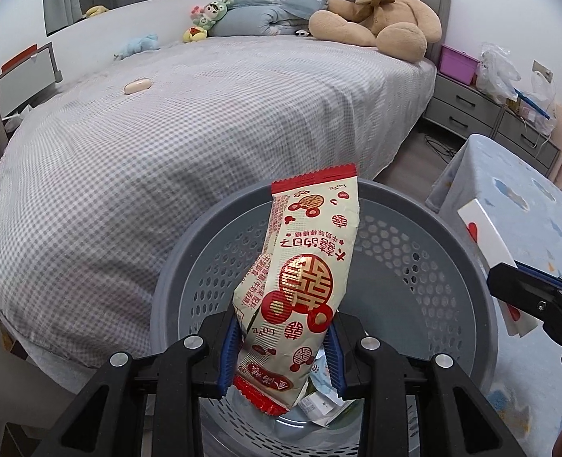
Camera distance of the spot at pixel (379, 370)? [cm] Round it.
6 cm

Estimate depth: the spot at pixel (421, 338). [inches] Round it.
9 in

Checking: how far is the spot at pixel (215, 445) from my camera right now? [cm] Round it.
9 cm

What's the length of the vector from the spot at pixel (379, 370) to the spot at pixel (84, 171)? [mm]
253 mm

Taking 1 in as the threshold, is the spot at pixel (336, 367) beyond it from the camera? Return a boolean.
true

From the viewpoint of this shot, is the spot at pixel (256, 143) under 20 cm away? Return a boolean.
false

